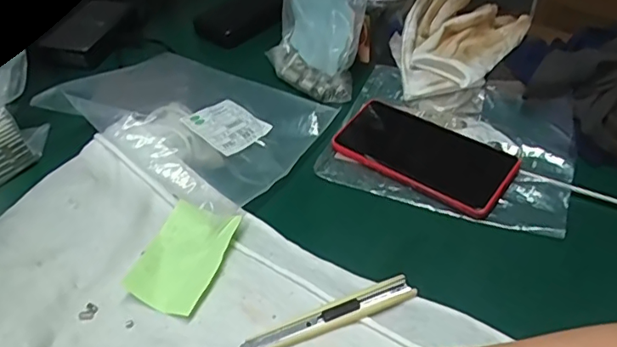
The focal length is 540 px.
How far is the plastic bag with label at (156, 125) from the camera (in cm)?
53.7
